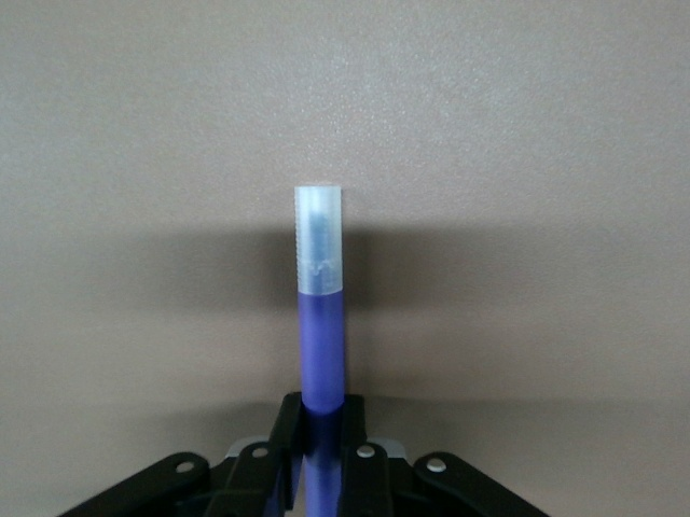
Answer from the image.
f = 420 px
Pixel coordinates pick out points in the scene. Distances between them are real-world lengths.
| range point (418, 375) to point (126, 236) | 11.0 cm |
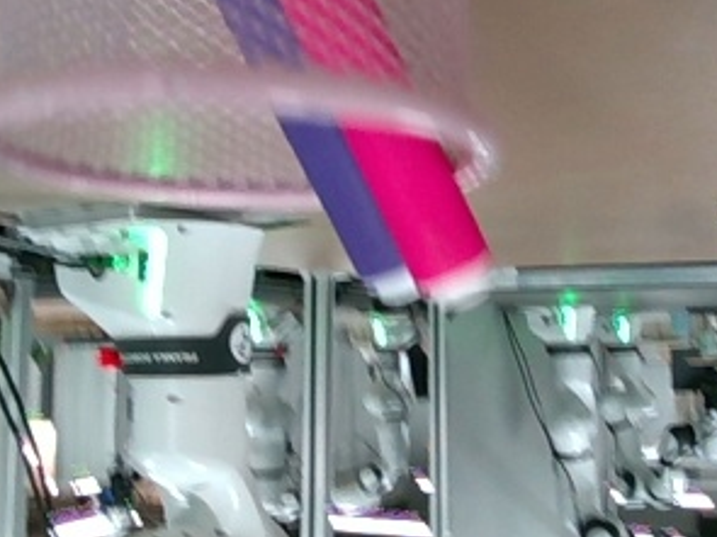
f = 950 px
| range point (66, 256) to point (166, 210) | 14.4 cm |
